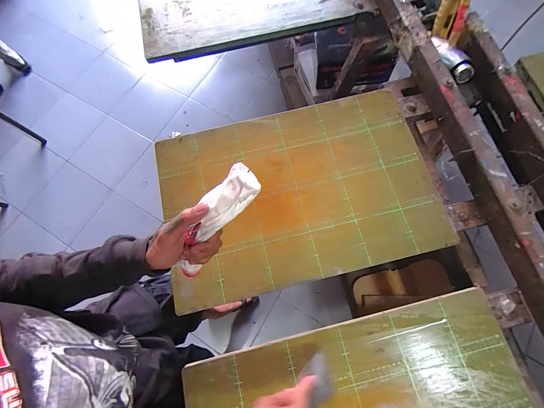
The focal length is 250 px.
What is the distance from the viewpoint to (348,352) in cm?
45.9

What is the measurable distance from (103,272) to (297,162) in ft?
1.372

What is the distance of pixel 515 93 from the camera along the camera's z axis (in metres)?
0.534

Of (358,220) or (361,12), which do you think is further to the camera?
(361,12)

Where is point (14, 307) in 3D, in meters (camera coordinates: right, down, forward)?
(-0.282, 0.113, 0.270)

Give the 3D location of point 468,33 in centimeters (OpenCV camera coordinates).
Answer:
(46.4, -40.4, 57.9)

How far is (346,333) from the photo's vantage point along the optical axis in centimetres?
46.8

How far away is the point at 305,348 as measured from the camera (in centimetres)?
46.3

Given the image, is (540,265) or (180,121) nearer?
(540,265)

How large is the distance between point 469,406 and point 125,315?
64.3 centimetres

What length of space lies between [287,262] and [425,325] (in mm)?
285

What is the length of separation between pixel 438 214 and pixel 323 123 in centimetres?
32.1

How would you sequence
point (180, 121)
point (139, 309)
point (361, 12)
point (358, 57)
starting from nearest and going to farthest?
point (139, 309), point (361, 12), point (358, 57), point (180, 121)

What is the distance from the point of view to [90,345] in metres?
0.305

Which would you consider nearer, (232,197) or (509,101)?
(232,197)

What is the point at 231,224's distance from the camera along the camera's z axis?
53.1 centimetres

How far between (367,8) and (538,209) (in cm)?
64.4

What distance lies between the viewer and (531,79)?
582 millimetres

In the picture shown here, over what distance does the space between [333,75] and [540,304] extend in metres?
0.993

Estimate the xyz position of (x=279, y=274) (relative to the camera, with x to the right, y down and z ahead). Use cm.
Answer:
(1.4, 14.4, 50.5)

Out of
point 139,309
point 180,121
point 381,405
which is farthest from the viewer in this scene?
point 180,121

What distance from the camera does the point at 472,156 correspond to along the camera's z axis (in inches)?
20.27

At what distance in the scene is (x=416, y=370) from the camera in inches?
17.56
